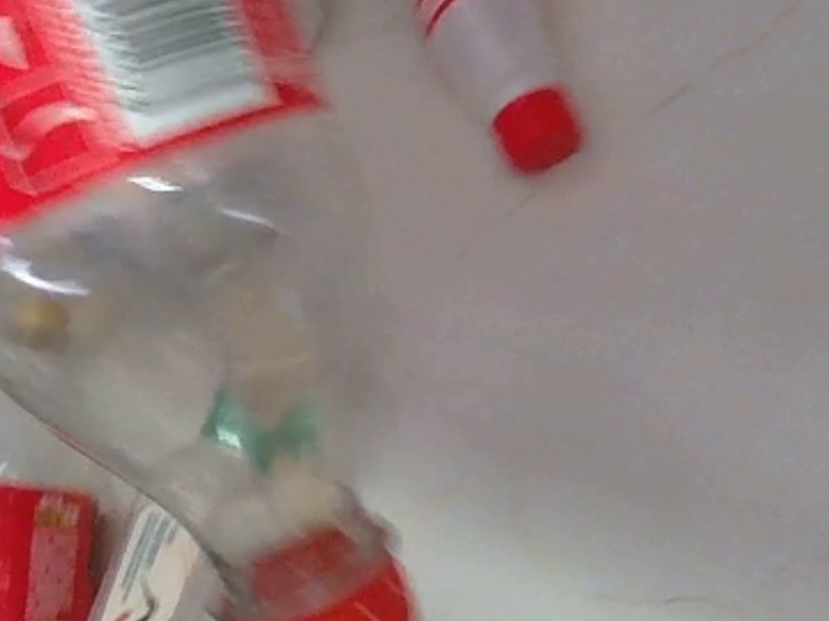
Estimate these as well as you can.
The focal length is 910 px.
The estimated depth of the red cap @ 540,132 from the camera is 32.1 centimetres.
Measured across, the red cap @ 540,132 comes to 2.9 centimetres.
